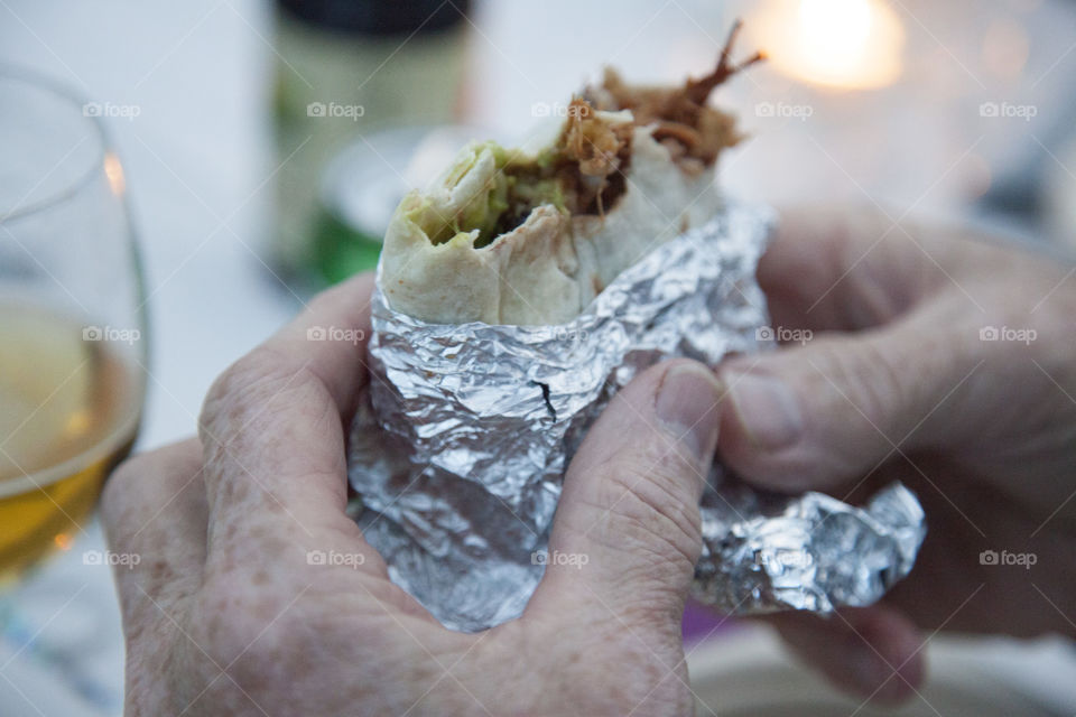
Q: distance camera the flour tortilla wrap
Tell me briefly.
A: The depth is 8.3 inches.
